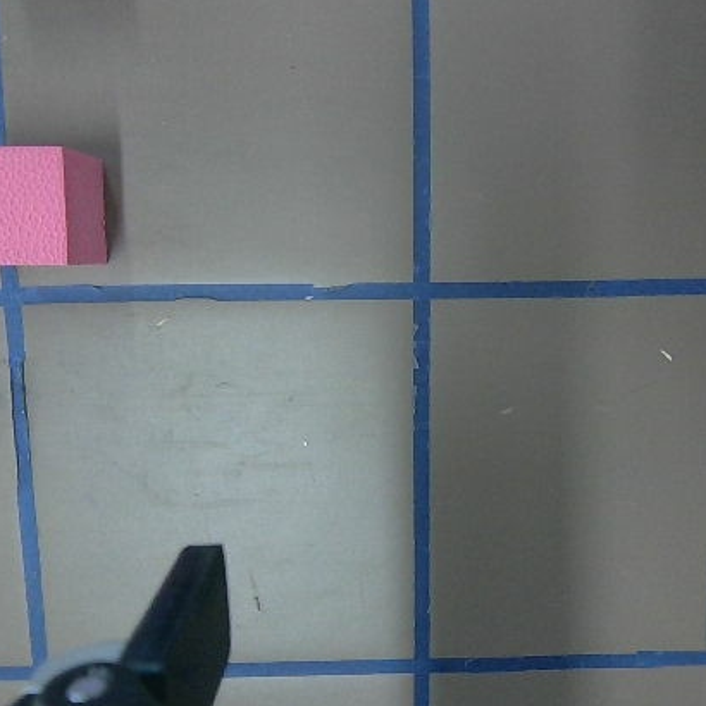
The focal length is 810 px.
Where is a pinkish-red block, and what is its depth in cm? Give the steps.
Pixel: (23, 205)
Edge pixels: (24, 147), (24, 264)
Apparent size = 264 - 147 = 117 px
Actual size ≈ 5.8 cm
Depth = focal length * actual size / apparent size = 810 * 5.8 / 117 = 40.2 cm
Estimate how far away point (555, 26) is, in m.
0.454
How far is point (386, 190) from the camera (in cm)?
46.6
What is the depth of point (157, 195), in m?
0.463
